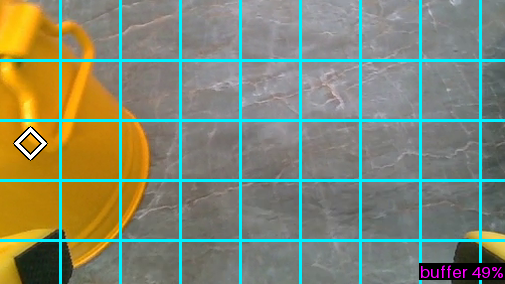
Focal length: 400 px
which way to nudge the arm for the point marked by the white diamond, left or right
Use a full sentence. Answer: The side of the gripper that the point marked by the white diamond is on is the left.
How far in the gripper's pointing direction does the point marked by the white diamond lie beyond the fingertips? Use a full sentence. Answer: Along the tool axis, the point marked by the white diamond sits beyond the tool tip by 3.1 cm.
